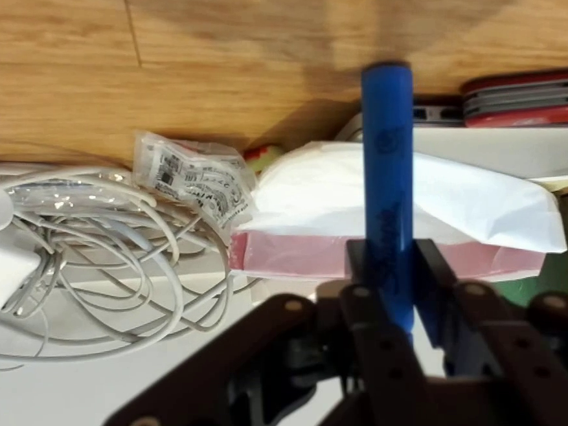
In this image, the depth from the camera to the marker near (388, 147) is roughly 0.154 metres.
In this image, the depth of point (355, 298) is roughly 0.122 metres.
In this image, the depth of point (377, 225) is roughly 0.157 metres.
